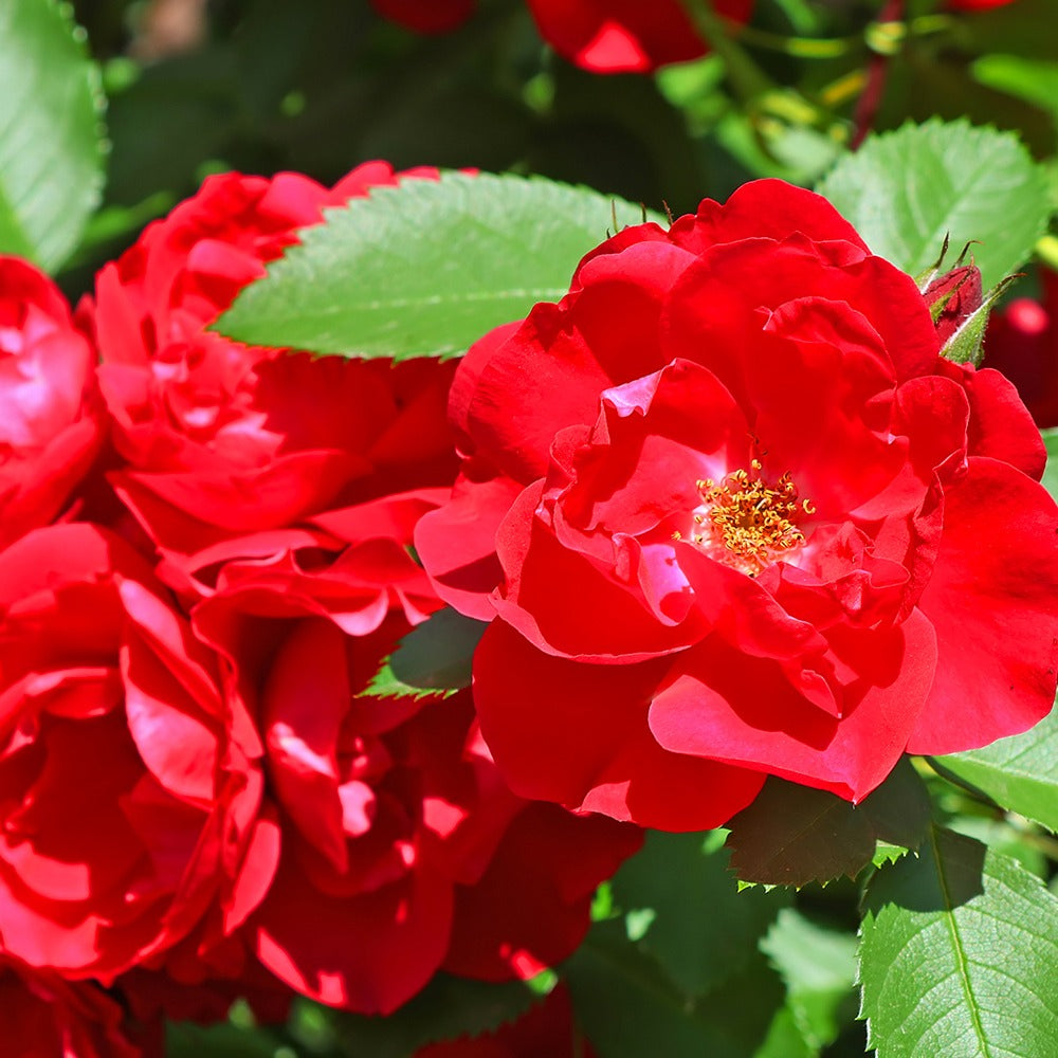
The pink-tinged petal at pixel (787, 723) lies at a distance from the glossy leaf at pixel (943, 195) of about 0.062 metres.
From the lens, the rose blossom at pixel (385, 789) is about 0.177 metres away.
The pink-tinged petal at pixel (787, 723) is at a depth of 0.148 metres.
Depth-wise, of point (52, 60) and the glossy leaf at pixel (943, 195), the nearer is the glossy leaf at pixel (943, 195).
